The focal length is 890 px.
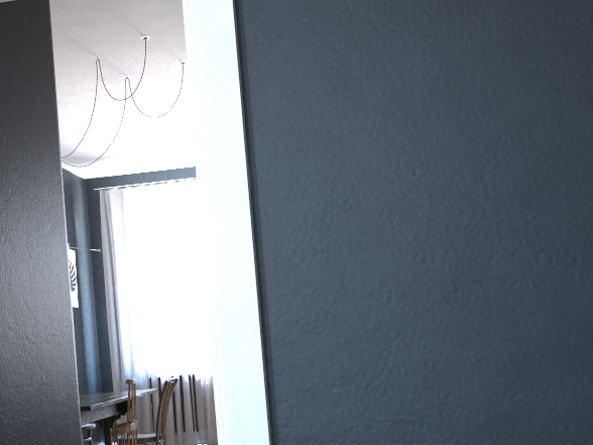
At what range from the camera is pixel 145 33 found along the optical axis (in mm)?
5637

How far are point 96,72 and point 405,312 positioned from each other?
5.08m

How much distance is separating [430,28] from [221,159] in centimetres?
45

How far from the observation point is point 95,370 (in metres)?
9.35

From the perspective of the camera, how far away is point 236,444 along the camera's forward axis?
1.59 m

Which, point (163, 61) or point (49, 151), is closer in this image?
point (49, 151)

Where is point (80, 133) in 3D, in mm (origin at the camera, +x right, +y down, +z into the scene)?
(-1921, -786, 7953)

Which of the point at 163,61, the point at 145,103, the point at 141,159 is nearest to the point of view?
the point at 163,61

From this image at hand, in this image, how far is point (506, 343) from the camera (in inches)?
62.6

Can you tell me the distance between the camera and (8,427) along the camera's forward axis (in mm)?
3072

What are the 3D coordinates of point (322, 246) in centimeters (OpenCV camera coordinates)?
(5, 4, 164)

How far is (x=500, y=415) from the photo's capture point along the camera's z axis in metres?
1.58

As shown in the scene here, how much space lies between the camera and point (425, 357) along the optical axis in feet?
5.25

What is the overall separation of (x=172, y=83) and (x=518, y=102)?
5.32m

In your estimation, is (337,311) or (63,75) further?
(63,75)

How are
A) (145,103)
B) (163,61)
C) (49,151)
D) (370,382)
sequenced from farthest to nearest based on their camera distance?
(145,103) > (163,61) > (49,151) > (370,382)

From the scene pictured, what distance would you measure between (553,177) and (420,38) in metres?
0.35

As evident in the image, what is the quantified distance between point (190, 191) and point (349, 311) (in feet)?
25.7

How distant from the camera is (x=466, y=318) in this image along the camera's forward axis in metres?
1.60

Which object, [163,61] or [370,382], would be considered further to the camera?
[163,61]

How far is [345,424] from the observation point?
1602 mm

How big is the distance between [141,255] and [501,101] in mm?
8048

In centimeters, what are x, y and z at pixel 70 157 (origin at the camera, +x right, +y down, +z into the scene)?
(-225, -64, 888)
